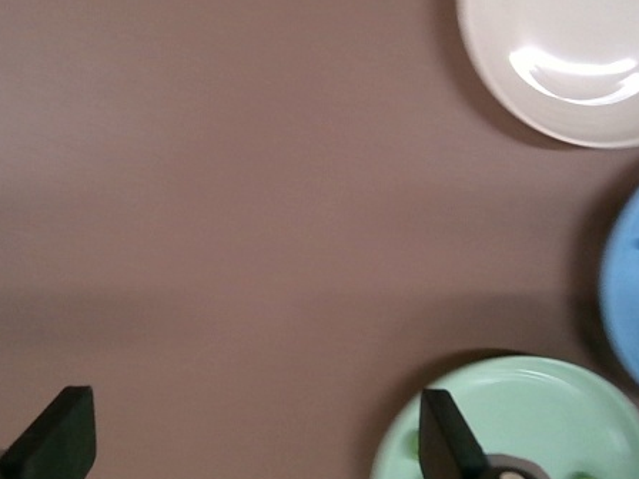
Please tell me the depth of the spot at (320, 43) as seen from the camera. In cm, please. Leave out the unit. 36.9
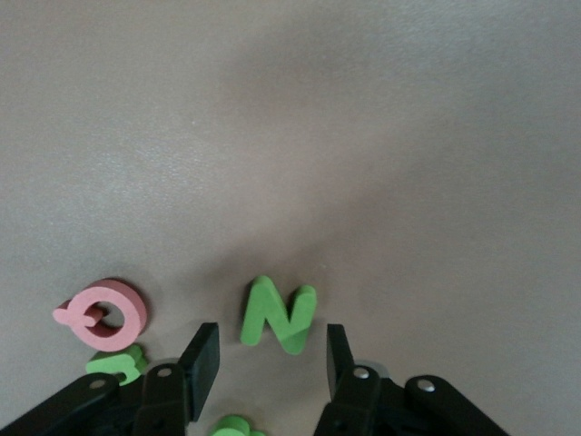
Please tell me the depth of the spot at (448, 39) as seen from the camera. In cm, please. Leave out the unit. 13.7
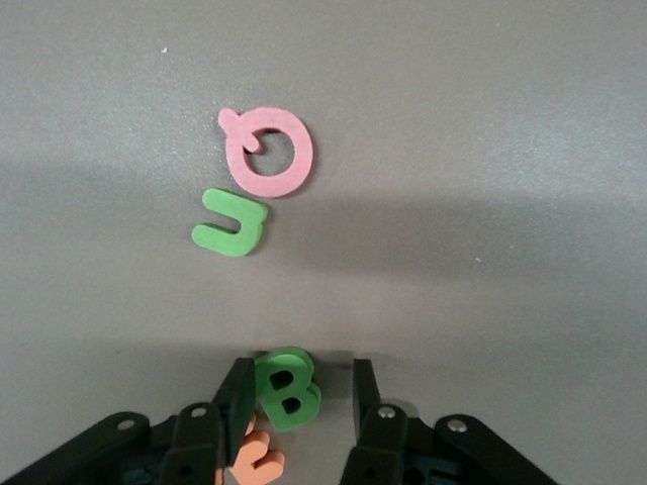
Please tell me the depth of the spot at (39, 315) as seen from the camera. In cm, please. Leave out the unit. 16.2
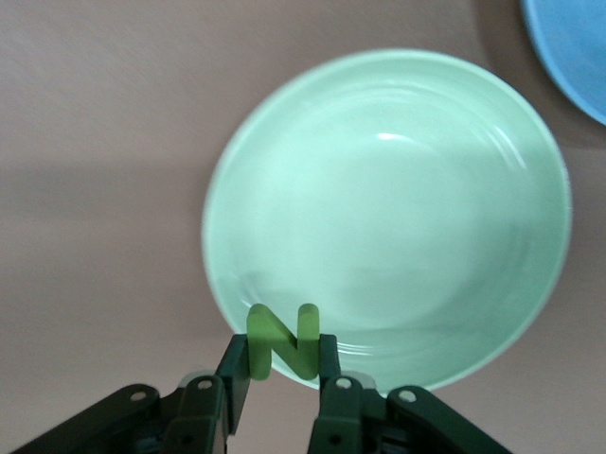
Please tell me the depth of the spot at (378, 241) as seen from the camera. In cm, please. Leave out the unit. 22.2
